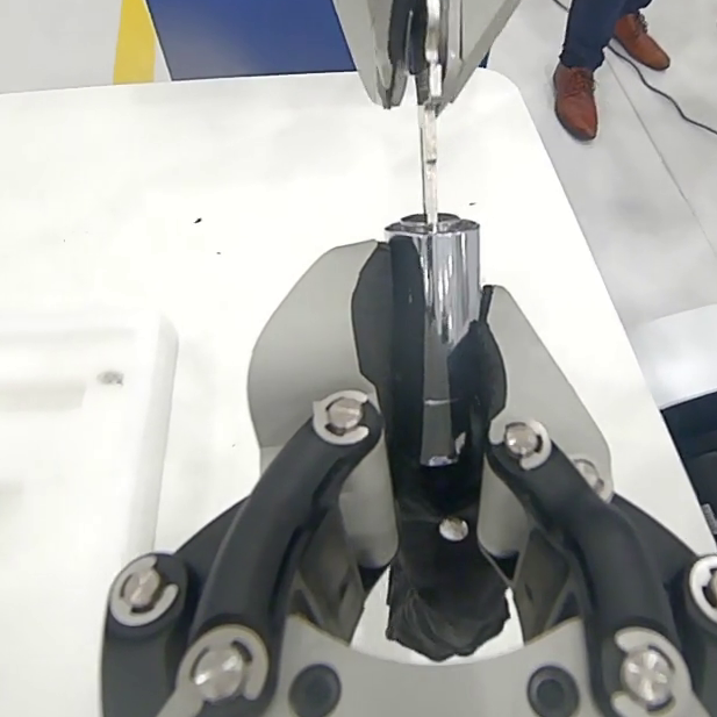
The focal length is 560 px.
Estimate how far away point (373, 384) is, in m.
0.092
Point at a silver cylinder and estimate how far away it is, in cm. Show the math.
Position in the image: (441, 259)
Edge pixels: (432, 229), (442, 465)
Size in the image = sqrt((442 - 432)^2 + (465 - 229)^2) = 236 px
True size: about 4.4 cm
Distance from the camera = focal length * true size / size in the image = 560 * 4.4 / 236 = 10.4 cm
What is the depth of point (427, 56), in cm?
10.2
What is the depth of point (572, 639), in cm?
6.3
